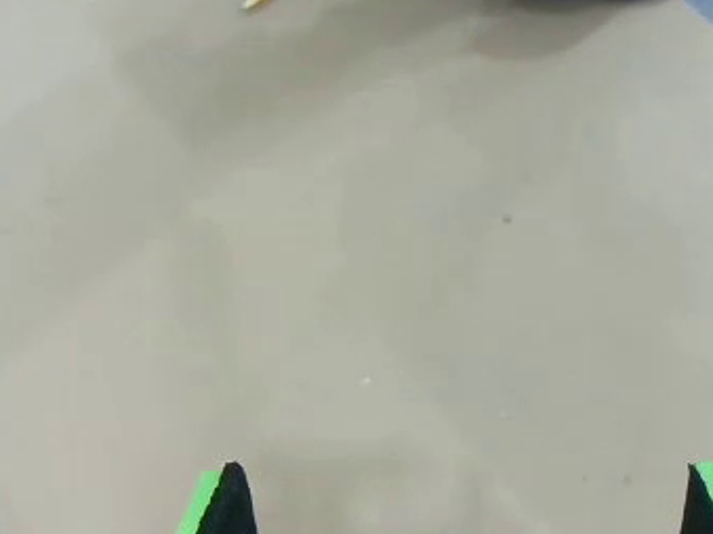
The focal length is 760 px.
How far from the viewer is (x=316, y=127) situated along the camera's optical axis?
0.465m

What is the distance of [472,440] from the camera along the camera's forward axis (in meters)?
0.414

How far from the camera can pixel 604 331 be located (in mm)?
435

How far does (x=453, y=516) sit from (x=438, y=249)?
0.154 metres

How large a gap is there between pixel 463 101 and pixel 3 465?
0.356 meters

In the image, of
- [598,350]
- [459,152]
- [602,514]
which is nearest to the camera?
[602,514]

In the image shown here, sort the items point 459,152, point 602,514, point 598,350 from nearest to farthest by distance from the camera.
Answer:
point 602,514, point 598,350, point 459,152

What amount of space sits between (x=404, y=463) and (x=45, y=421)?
0.676 feet

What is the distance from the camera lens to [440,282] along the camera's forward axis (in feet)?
1.443

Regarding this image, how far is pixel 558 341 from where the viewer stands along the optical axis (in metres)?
0.431

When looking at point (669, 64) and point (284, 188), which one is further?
point (669, 64)

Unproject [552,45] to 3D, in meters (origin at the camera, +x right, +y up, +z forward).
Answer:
(0.129, 0.151, 0.491)

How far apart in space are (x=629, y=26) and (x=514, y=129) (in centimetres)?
12.9

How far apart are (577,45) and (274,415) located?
0.314 metres

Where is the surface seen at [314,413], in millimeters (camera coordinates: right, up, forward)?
(-24, -80, 415)

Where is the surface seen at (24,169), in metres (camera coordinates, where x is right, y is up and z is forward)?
(-0.211, 0.060, 0.450)

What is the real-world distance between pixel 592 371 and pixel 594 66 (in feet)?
0.684

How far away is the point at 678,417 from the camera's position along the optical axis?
1.380 feet

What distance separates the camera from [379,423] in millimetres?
415

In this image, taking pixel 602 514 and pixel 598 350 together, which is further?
pixel 598 350

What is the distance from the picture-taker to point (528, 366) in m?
0.427

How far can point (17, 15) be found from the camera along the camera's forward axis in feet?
1.583

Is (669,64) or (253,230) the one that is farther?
(669,64)
